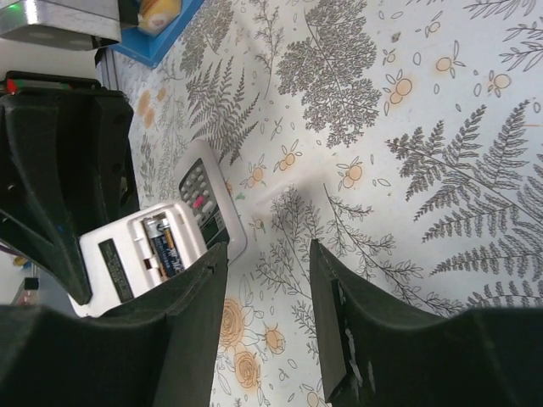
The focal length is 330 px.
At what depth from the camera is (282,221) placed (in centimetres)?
25.7

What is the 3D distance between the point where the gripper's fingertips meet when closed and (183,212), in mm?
43

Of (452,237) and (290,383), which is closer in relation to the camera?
(452,237)

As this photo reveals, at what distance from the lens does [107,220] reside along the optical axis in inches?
8.35

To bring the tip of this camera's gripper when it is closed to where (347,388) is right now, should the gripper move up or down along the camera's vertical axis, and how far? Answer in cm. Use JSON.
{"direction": "down", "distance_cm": 2.3}

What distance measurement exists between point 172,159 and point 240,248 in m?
0.176

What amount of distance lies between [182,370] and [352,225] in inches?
6.26

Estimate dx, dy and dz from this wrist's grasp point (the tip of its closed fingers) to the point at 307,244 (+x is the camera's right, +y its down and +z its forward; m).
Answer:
(0.027, 0.007, 0.087)

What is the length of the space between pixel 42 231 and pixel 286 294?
0.163 m

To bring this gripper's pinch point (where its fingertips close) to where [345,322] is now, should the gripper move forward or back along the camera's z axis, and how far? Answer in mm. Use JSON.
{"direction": "back", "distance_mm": 73}

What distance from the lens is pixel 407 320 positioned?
0.218 ft

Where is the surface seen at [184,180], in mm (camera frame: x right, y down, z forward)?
(-88, -27, 336)

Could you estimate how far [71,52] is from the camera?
0.181 meters

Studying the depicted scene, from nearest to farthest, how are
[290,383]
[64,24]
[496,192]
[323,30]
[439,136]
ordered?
1. [64,24]
2. [496,192]
3. [439,136]
4. [290,383]
5. [323,30]

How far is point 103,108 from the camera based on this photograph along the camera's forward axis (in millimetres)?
193

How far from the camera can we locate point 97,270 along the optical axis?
0.192 metres

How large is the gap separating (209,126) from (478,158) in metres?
0.258

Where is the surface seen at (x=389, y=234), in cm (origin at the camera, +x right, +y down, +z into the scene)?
(6.9, 1.6, 19.6)

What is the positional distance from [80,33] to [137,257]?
0.350 ft

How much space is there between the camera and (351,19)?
0.791 feet

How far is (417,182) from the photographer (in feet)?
0.621

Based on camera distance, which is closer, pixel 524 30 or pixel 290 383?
pixel 524 30

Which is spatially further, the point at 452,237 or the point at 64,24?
the point at 452,237

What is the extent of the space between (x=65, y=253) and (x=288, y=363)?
160 millimetres

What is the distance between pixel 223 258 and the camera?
0.430 ft

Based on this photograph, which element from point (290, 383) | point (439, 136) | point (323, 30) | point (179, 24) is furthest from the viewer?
point (179, 24)

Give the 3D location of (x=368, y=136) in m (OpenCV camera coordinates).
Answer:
(0.063, -0.046, 0.216)
